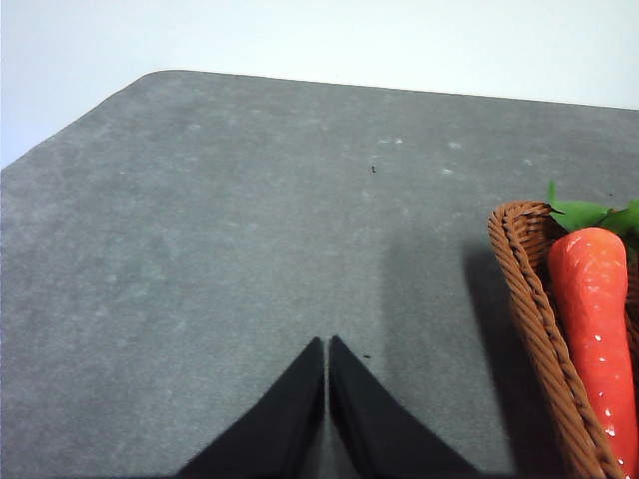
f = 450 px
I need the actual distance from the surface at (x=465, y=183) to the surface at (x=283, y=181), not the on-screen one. Around 18.7 centimetres.
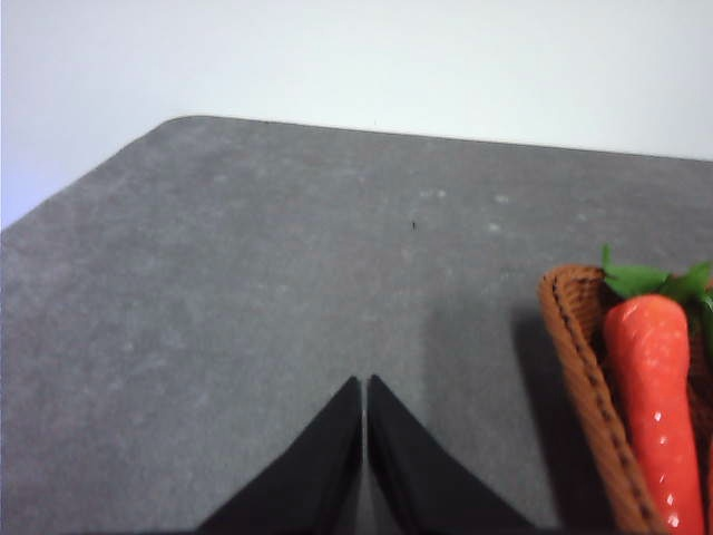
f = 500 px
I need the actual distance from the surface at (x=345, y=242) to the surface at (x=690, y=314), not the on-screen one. Around 26.6 centimetres.
